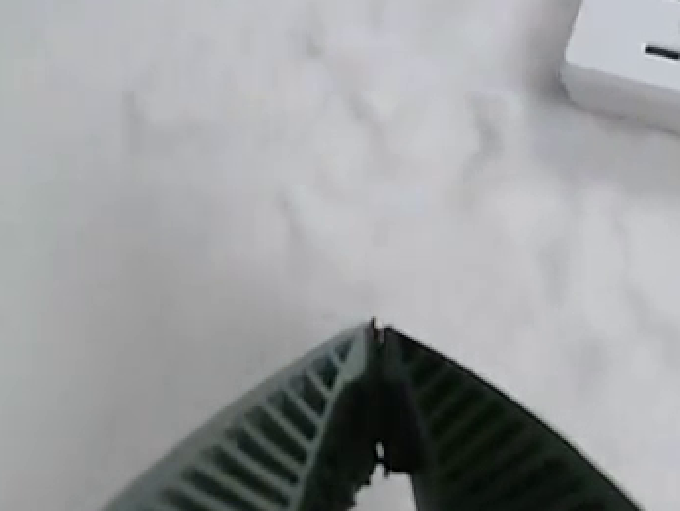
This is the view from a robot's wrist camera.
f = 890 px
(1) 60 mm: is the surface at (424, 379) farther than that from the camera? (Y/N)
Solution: Y
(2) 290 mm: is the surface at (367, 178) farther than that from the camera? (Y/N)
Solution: N
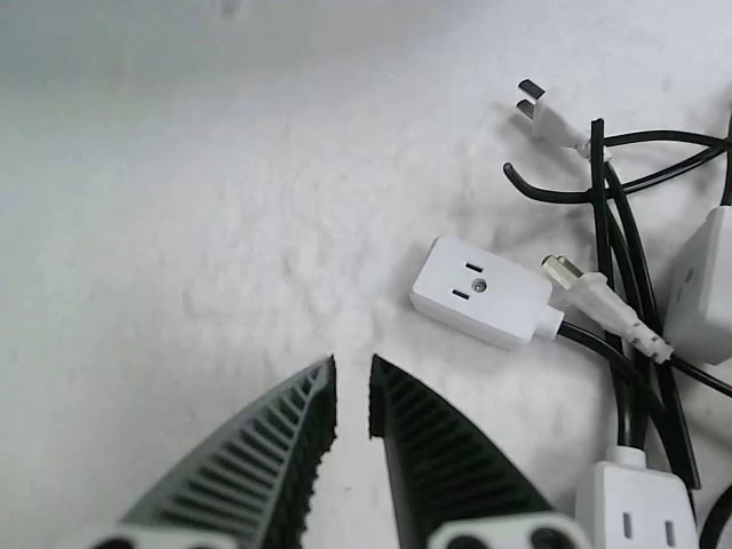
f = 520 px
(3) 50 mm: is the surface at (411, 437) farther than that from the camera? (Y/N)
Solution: Y
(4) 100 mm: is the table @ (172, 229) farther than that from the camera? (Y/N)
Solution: Y
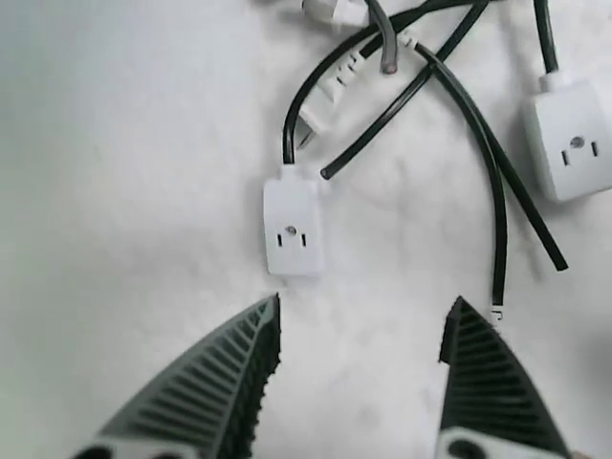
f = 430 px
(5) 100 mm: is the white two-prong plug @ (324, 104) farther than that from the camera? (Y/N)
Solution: Y
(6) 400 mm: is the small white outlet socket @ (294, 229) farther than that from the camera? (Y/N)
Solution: N
